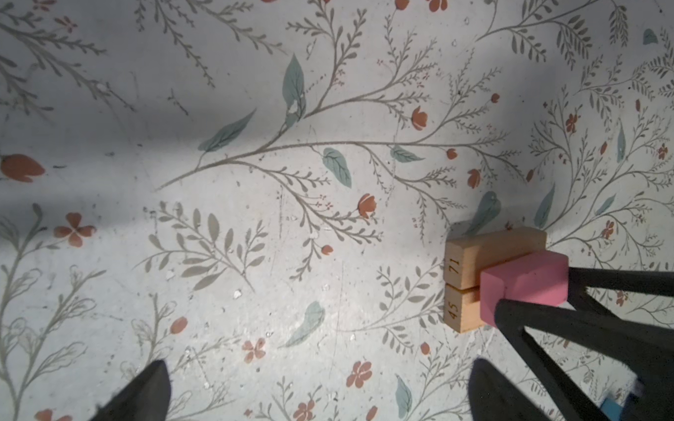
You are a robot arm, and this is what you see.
How much distance separates the camera from the spot at pixel 354,110? Tell me briefly.
The depth is 16.5 cm.

In three-dimensional space, how far apart are the spot at pixel 354,110 and the spot at pixel 507,289? Tell me briefly.
Around 12.5 cm, point to point.

The spot at pixel 269,178 — depth? Tell me briefly.
That's 15.2 cm.

Is the spot at pixel 270,123 nearer to the point the photo was taken from than the spot at pixel 507,289?
Yes

Order the spot at pixel 43,396 and the spot at pixel 647,4 by distance to the camera: which is closest? Tell me briefly.
Closer: the spot at pixel 43,396

What is the depth value of the spot at pixel 409,294? Tell me briefly.
20.7 cm, roughly.

